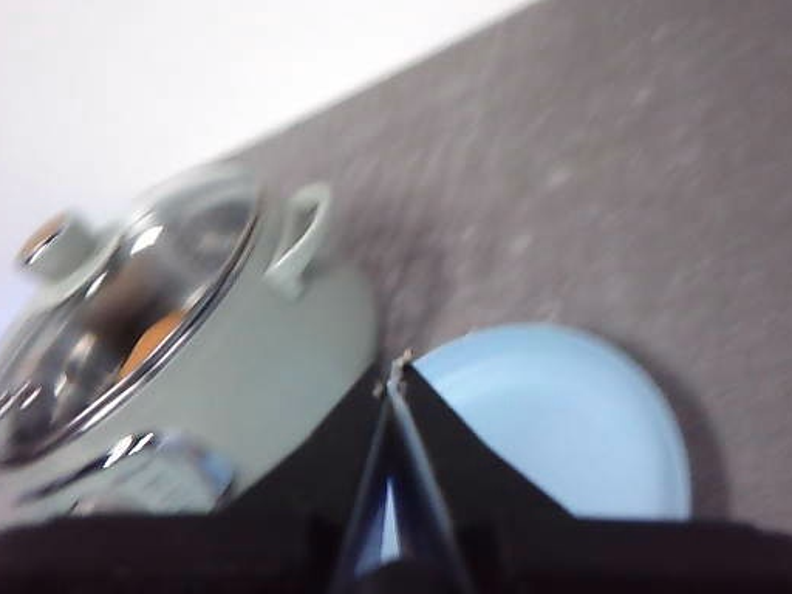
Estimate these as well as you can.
For a grab at the centre of this view, which way should the robot correct to get the plate at <565, 416>, left or right?
right
Does the steamer at <240, 355> come after or before the image centre in a right-to-left scan?
after
Does a leftward nudge carry the plate at <565, 416> toward the centre or away from the centre of the image?
toward the centre
If the image is split into two equal columns numbered 0 and 1 from the left, which holds the steamer at <240, 355>, column 1 or column 0?
column 0
